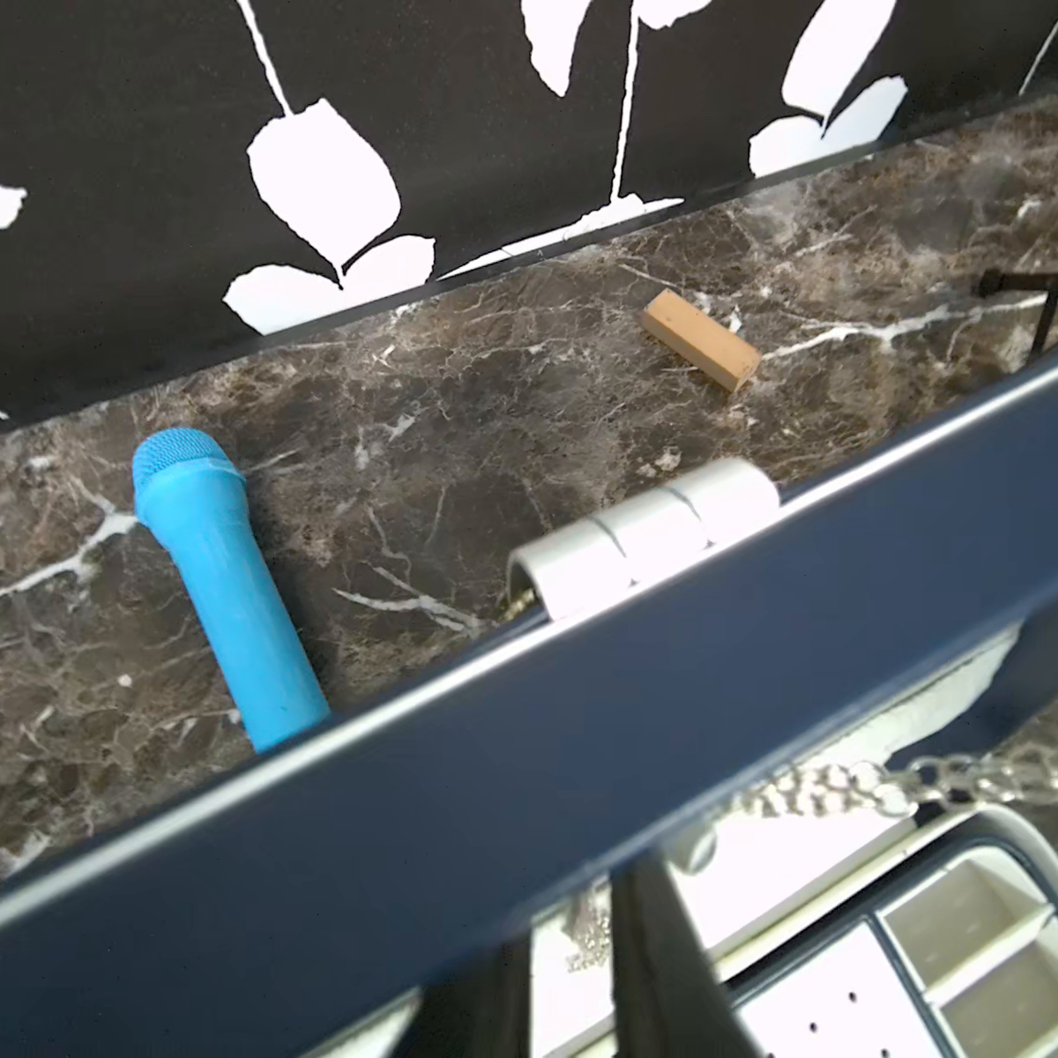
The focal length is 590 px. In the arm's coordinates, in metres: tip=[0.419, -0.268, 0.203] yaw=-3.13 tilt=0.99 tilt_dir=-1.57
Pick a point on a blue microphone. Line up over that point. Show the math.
Blue microphone: at (188, 482)
Where the gripper would land: (568, 863)
Offset right in the picture ≈ -0.182 m
Offset up in the picture ≈ 0.151 m
Picture right, in the arm's axes = (cos(yaw), sin(yaw)) = (cos(-3.13), sin(-3.13)) = (-1.000, -0.012)
Picture up, in the arm's axes = (-sin(yaw), cos(yaw)) = (0.012, -1.000)
Move = offset right * picture right + offset up * picture up = -0.182 * (-1.000, -0.012) + 0.151 * (0.012, -1.000) = (0.184, -0.149) m
Target = tip + move = (0.419, -0.268) + (0.184, -0.149) = (0.603, -0.417) m
Length of the move = sqrt(0.184^2 + (-0.149)^2) = 0.237 m
Already lined up (within 0.02 m)? 0.237 >= 0.02, so no
